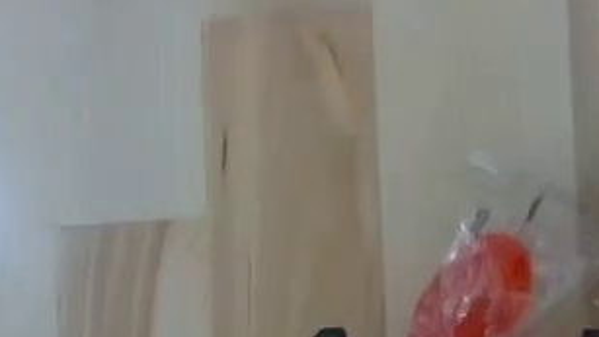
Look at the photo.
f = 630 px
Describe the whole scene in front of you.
The view is slightly blurry and mostly filled with pale, whitish panels and light tan ones that look like wood. A red object in crinkly clear plastic is at the lower right. Small dark shapes poke in along the bottom edge.
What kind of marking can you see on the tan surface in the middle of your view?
It has wood-like grain with soft streaks and a small dark mark towards the left.
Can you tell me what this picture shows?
It shows a bright red item in clear plastic wrapping against a surface of pale and wood-toned panels.
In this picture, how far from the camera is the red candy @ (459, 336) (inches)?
5.1 inches.
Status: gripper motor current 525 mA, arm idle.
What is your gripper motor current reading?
525 mA
